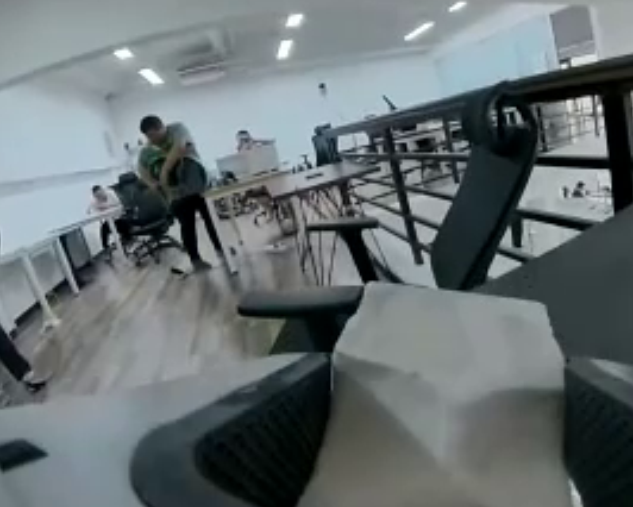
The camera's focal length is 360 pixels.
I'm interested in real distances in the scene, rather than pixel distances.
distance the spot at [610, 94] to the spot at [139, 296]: 4.0 m
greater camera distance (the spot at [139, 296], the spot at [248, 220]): the spot at [248, 220]
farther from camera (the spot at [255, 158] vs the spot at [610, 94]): the spot at [255, 158]
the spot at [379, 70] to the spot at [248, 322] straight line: 5.6 m
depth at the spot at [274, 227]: 4.9 m
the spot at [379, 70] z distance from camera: 6.2 m
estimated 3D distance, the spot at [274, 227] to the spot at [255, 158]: 1.3 m
